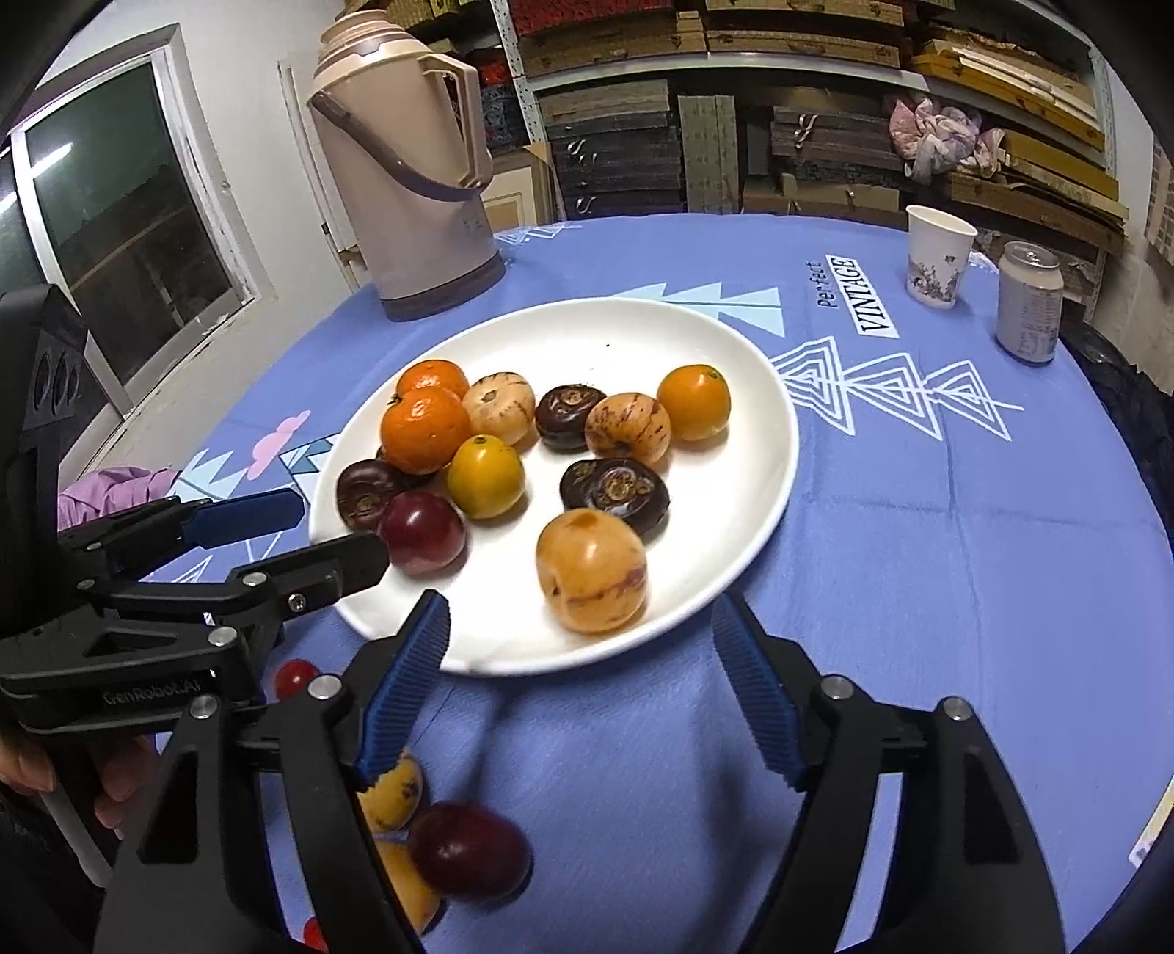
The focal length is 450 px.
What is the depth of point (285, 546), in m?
0.251
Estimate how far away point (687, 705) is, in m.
0.150
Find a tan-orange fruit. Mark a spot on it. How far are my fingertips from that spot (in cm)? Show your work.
Where the fingertips would meet: at (583, 608), depth ≈ 12.9 cm
Tan-orange fruit: at (591, 573), depth ≈ 14.2 cm
Forward = object depth - fingertip depth = 14.2 - 12.9 = 1.3 cm
Right of the fingertips ≈ 0.3 cm
Down from the fingertips ≈ -0.8 cm
Distance = √(forward² + right² + down²) = √(1.3² + 0.3² + (-0.8)²) = 1.6 cm
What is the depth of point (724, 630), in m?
0.109
